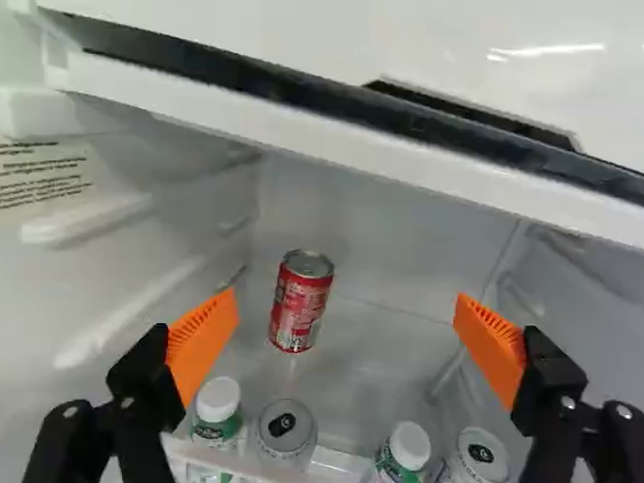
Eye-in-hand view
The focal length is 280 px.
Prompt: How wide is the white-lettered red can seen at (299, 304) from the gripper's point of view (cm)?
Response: 5.4 centimeters

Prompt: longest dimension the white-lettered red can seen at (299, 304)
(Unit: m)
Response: 0.113 meters

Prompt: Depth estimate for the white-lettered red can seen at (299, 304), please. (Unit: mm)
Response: 276 millimeters

